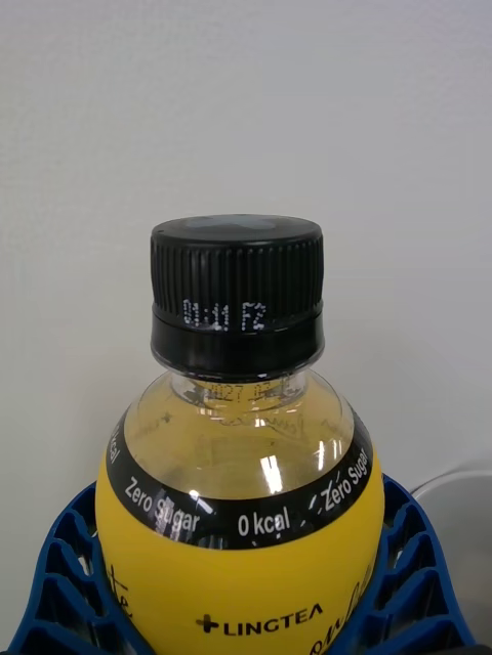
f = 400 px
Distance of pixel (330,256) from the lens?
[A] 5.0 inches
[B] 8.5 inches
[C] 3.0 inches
B
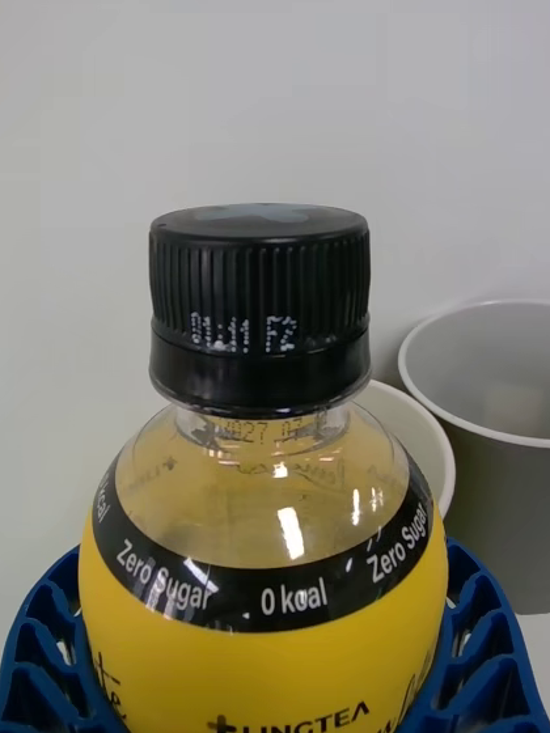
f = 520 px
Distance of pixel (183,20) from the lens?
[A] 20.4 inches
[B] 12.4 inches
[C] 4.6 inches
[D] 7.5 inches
B
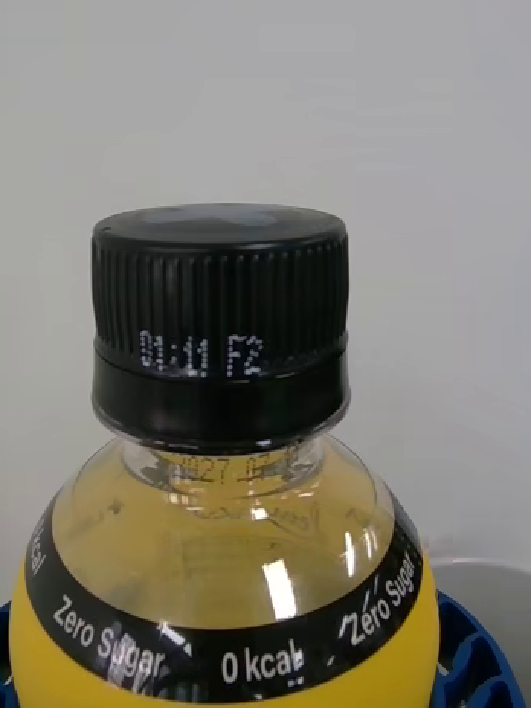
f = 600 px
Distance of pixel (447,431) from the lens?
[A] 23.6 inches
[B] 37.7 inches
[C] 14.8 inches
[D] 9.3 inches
C
